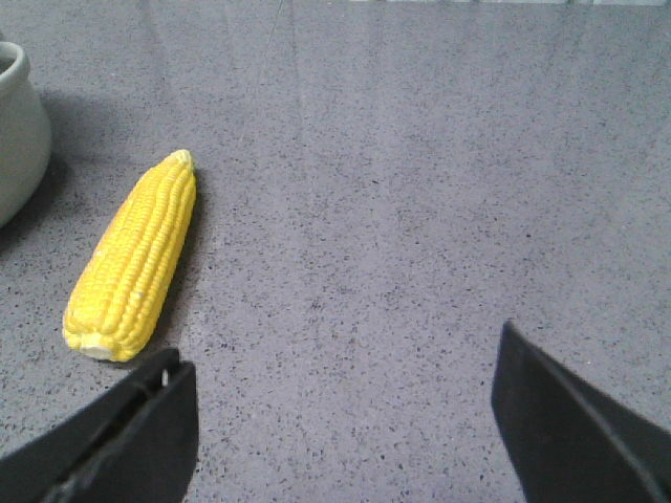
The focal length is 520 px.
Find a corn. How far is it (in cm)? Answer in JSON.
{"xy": [134, 263], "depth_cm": 31.3}
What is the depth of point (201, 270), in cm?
36.6
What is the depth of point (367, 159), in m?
0.449
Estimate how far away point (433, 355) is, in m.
0.317
